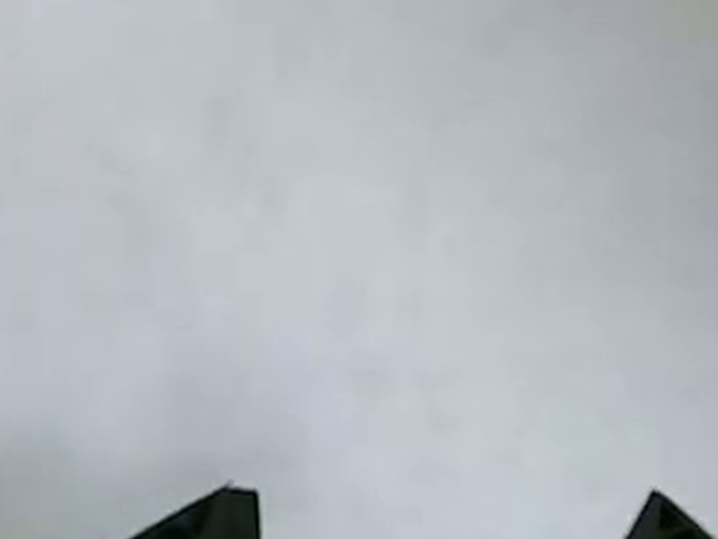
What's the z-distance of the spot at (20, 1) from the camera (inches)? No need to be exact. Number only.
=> 7
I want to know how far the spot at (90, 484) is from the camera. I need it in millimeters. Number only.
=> 206
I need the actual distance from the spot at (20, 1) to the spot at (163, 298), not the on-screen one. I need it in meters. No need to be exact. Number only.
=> 0.06
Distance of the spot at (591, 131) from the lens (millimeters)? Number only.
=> 188
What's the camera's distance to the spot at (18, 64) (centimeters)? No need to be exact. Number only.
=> 19
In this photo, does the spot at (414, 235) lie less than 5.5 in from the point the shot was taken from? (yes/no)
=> no
